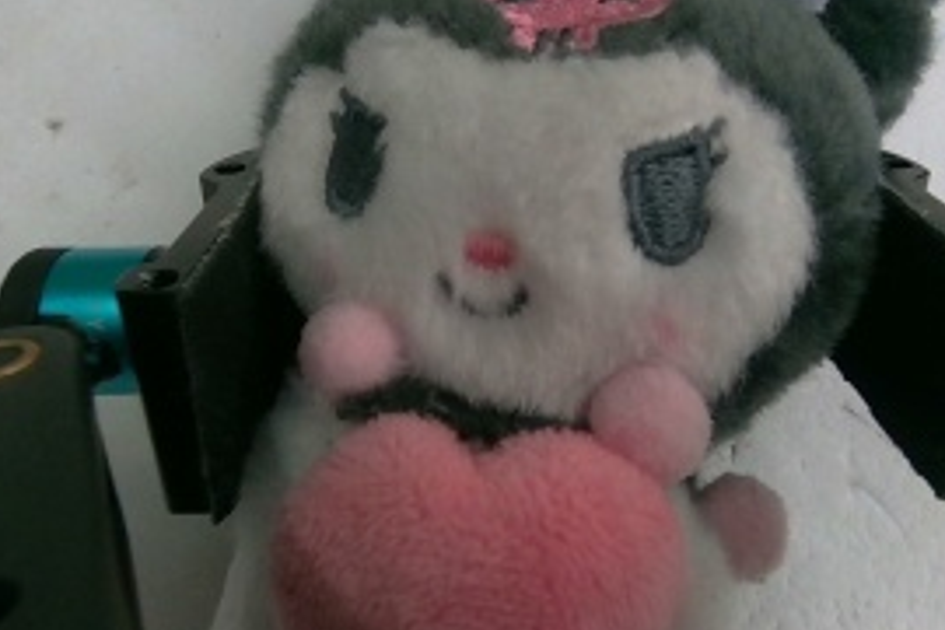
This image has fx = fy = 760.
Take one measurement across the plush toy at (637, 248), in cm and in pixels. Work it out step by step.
Physical size ~ 6.2 cm
Edges: (264, 206), (866, 274)
Size in the image = sqrt((866 - 264)**2 + (274 - 206)**2) = 606 px
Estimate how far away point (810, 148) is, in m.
0.07
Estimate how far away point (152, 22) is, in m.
0.12
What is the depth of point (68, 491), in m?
0.05
